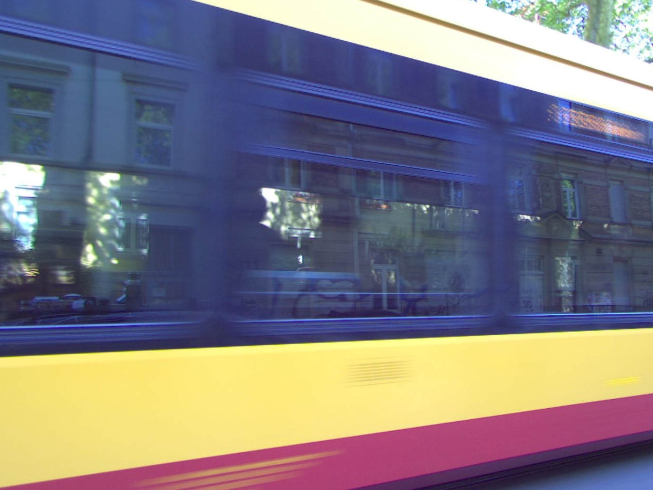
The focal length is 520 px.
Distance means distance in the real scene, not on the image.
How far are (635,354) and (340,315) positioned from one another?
256cm

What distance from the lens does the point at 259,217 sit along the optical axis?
4.94 metres

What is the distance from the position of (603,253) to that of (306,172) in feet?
20.8

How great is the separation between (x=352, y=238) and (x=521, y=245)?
1.35m

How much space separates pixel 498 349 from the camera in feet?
10.5

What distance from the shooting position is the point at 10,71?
2279 mm

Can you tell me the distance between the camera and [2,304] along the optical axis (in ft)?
7.25

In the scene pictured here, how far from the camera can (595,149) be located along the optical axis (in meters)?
3.78

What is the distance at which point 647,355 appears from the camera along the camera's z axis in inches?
152

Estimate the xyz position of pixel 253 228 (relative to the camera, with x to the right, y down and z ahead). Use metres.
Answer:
(-0.69, -0.15, 5.01)

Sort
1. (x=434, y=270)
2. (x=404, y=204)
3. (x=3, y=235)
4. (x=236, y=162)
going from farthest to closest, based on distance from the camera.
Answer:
(x=404, y=204) → (x=236, y=162) → (x=434, y=270) → (x=3, y=235)

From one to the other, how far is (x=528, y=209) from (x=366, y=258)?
1.46 m

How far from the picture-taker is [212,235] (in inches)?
202

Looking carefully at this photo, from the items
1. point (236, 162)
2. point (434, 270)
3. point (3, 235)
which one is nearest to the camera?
point (3, 235)

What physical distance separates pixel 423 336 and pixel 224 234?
8.73 ft

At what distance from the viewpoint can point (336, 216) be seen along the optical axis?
2.81 meters

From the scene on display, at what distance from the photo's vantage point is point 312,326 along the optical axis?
8.98 feet

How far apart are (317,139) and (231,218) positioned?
2.37 m

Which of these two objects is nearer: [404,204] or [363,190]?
[363,190]

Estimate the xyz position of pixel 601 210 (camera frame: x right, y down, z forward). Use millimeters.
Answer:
(4084, -507, 7360)

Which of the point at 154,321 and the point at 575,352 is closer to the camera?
the point at 154,321

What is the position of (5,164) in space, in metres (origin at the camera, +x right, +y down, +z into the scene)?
(-1.26, -0.30, 2.19)

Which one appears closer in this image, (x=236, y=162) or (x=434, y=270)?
(x=434, y=270)
